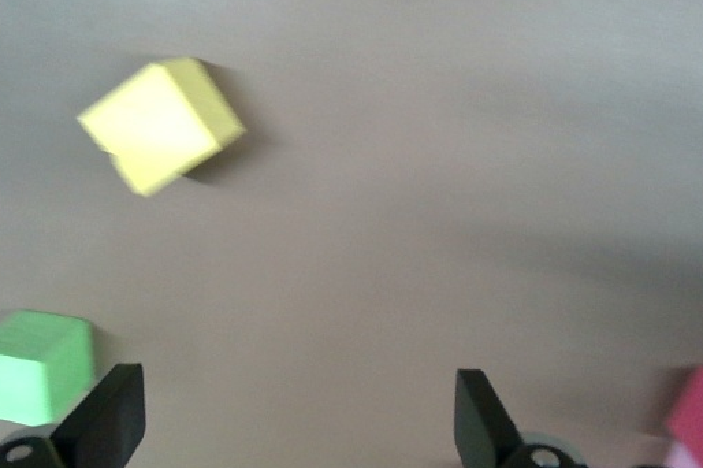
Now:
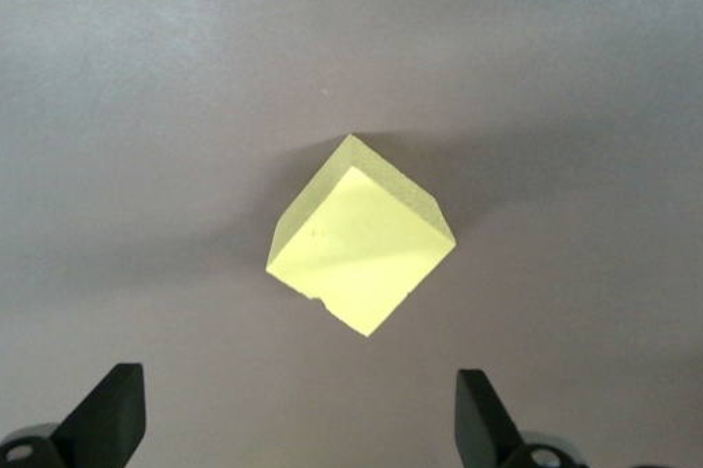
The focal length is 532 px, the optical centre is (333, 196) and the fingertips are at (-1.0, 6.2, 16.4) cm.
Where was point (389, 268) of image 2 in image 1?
[164, 145]
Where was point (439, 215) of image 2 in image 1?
[227, 130]
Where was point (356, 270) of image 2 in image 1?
[140, 139]
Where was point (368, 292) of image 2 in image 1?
[146, 158]
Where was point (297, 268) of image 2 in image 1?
[98, 124]
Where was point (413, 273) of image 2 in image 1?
[181, 155]
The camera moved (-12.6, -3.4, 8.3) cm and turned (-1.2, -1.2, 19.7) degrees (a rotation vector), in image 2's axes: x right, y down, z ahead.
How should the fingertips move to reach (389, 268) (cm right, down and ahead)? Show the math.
Match in image 1: (164, 145)
Lens distortion: small
Without the rotation = (164, 145) rotated by (1.2, 1.2, -19.7) degrees = (167, 192)
Disparity in x = 167 - 389 = -222 px
Pixels from centre = 167 - 333 = -166 px
Depth = (focal length * move right - pixels from centre * move ahead) / disparity = (532 * (-12.6) - (-166) * 8.3) / (-222) = (-6703.2 - (-1377.8)) / (-222) = -5325.4 / (-222) = 24.0 cm
Right of the camera = (x - centre x) * depth / focal length = (389 - 333) * 24.0 / 532 = 2.5 cm
Down from the camera = (y - centre y) * depth / focal length = (268 - 196) * 24.0 / 532 = 3.2 cm
From the fingertips = (right, down, depth) - fingertips = (2.5, 3.2, 24.0) - (-1.0, 6.2, 16.4) = (3.5, -3.0, 7.6) cm
Is that point where the fingertips would close? no
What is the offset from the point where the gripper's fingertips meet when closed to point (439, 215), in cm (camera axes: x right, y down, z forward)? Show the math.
Match in image 1: (227, 130)
Lens distortion: small
Without the rotation = (227, 130) rotated by (1.2, 1.2, -19.7) degrees = (220, 157)
Disparity in x = 220 - 439 = -219 px
Pixels from centre = 220 - 333 = -113 px
Depth = (focal length * move right - pixels from centre * move ahead) / disparity = (532 * (-12.6) - (-113) * 8.3) / (-219) = (-6703.2 - (-937.9)) / (-219) = -5765.3 / (-219) = 26.3 cm
Right of the camera = (x - centre x) * depth / focal length = (439 - 333) * 26.3 / 532 = 5.2 cm
Down from the camera = (y - centre y) * depth / focal length = (215 - 196) * 26.3 / 532 = 0.9 cm
From the fingertips = (right, down, depth) - fingertips = (5.2, 0.9, 26.3) - (-1.0, 6.2, 16.4) = (6.2, -5.3, 9.9) cm
Is that point where the fingertips would close? no
